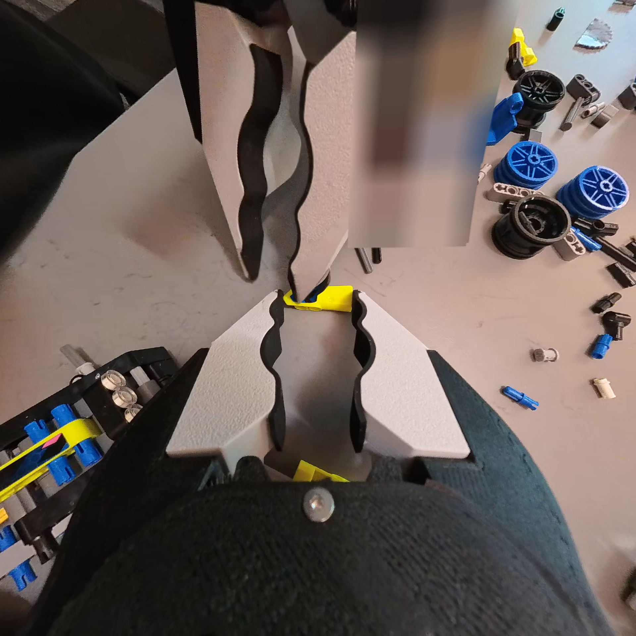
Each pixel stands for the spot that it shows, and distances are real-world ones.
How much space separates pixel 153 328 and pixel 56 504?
0.082 metres

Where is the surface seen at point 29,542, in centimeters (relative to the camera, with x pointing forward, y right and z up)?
(10.0, -10.8, -8.4)

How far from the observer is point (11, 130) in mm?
156

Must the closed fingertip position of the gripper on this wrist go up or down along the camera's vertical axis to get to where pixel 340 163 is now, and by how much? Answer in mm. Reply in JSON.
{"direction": "up", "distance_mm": 39}

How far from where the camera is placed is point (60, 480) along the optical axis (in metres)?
0.099

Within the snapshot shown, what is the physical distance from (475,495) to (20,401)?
0.205 meters

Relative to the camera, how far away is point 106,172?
0.177 m

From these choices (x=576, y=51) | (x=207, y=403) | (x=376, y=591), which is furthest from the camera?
(x=576, y=51)

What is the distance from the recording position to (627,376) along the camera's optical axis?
14.5 cm

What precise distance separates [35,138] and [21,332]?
12.2 centimetres

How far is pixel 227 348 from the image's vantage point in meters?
0.093

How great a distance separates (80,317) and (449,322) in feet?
0.687

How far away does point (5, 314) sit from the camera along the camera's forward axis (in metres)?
0.151

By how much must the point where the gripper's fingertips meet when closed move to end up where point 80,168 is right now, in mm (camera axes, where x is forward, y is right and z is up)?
(25, -158, 85)

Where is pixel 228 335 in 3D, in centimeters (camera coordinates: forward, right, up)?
(9.9, -3.3, -0.7)

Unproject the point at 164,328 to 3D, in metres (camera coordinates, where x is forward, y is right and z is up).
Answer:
(0.150, -0.086, -0.006)

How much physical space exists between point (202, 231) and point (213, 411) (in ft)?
0.431

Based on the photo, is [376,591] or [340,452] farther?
[340,452]

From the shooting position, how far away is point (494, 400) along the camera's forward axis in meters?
0.141

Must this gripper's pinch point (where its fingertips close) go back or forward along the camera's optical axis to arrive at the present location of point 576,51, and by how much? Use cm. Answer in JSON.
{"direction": "forward", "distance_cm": 5.9}

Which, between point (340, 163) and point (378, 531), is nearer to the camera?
point (378, 531)

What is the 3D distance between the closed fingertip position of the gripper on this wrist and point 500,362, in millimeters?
108

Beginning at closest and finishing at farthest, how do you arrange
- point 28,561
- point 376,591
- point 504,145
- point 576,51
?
point 376,591
point 28,561
point 504,145
point 576,51

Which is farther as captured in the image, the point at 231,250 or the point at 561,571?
the point at 231,250

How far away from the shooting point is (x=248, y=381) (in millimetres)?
80

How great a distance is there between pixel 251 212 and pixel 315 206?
1.53 inches

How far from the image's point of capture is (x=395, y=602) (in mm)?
39
